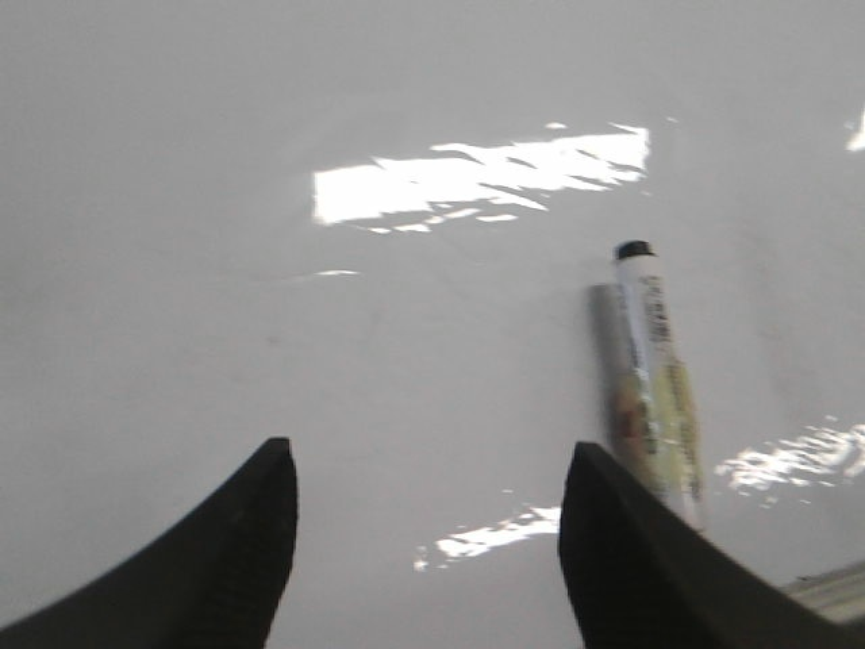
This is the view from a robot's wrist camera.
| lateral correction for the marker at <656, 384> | Right |
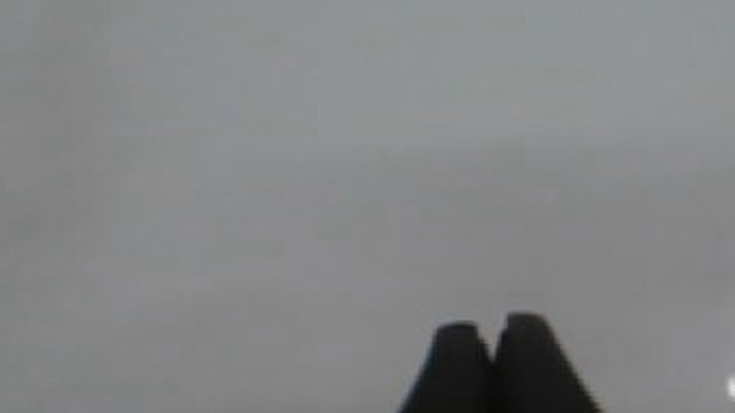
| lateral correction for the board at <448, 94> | Left |
